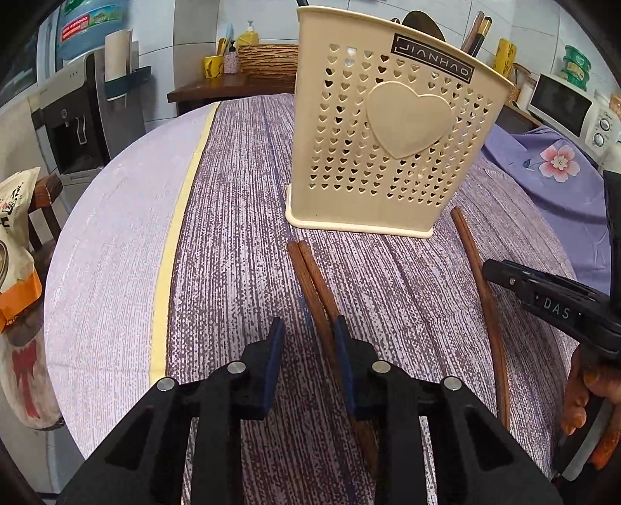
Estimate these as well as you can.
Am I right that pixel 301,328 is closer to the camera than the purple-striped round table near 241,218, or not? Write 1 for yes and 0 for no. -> 1
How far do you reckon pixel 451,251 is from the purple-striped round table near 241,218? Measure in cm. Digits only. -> 18.5
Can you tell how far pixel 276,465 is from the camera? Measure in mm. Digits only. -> 83
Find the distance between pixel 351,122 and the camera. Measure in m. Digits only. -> 0.120
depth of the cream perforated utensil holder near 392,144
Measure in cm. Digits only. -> 12.8
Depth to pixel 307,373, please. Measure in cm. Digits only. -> 11.7
